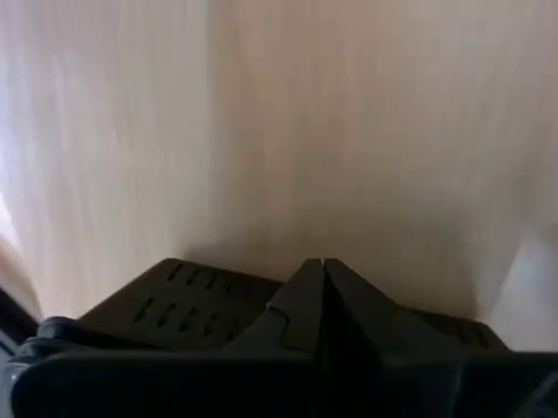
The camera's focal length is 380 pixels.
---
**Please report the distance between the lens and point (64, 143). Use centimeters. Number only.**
14.6

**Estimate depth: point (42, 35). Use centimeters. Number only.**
12.8

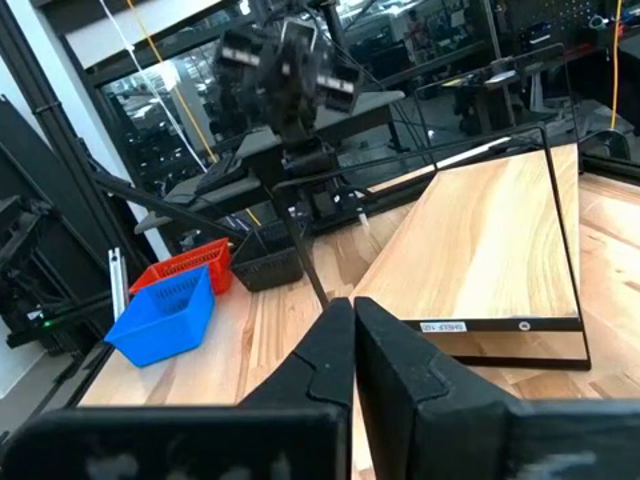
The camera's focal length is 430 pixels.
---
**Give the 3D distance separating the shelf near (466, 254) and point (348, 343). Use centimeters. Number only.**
37.2

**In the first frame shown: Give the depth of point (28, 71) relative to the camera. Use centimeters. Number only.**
13.5

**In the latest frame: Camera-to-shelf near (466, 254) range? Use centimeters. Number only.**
42.4

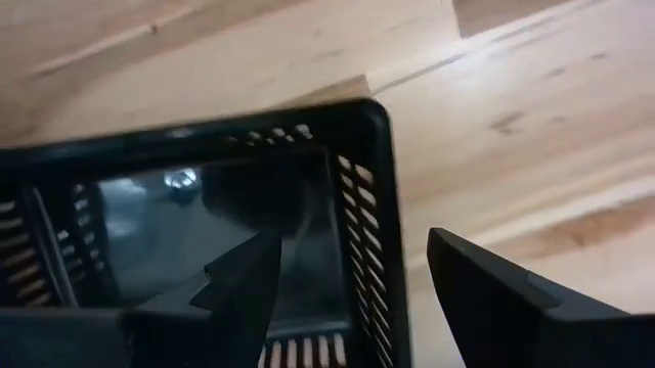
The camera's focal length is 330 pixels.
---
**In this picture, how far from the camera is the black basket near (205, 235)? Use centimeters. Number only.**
16.5

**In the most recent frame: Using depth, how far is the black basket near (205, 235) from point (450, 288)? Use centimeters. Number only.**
12.1

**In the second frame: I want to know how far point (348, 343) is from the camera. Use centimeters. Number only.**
7.9

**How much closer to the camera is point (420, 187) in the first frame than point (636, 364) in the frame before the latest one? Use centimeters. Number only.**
15.8

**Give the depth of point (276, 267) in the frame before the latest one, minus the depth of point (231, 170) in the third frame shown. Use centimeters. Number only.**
45.7

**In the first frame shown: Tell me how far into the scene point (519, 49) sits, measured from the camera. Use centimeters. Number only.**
11.2

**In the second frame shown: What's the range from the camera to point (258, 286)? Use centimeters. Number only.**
63.0

